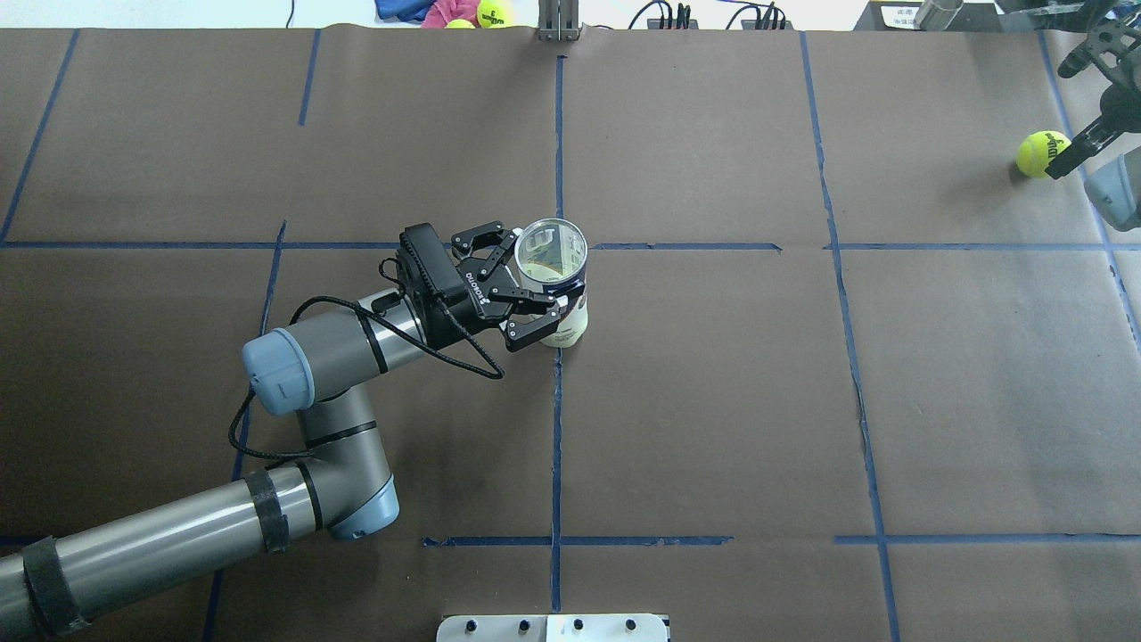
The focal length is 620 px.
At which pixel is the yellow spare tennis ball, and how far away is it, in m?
(490, 13), 1.120 m
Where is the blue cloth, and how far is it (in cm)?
(406, 11), 117.4 cm
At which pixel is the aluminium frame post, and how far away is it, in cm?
(557, 19), 98.9 cm
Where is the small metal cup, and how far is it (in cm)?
(931, 14), 107.8 cm
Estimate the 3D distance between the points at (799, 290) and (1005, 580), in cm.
42.7
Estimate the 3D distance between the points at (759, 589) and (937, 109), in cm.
78.2
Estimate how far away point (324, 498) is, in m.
0.625
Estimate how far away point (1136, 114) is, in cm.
74.8
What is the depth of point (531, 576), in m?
0.740
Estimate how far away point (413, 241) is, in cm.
55.8
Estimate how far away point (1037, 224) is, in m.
0.915
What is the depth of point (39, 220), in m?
0.899
